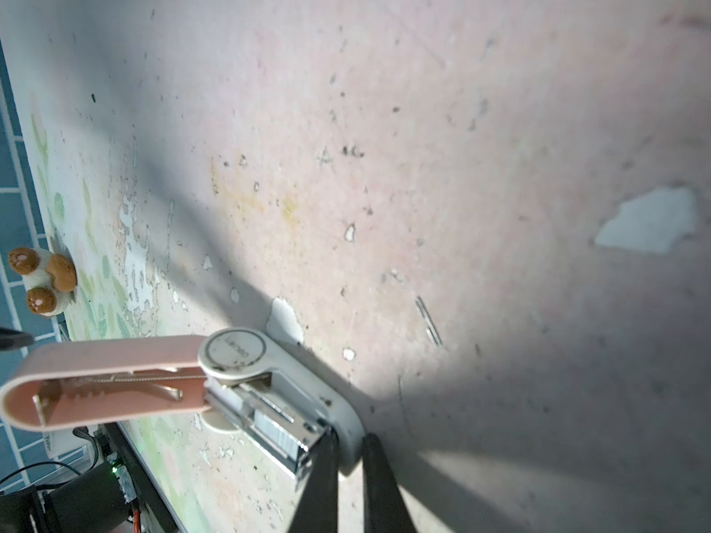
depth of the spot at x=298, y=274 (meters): 0.10
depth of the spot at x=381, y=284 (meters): 0.08
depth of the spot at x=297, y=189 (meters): 0.09
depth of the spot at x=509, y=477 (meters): 0.07
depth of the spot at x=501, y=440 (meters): 0.07
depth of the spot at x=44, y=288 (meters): 0.32
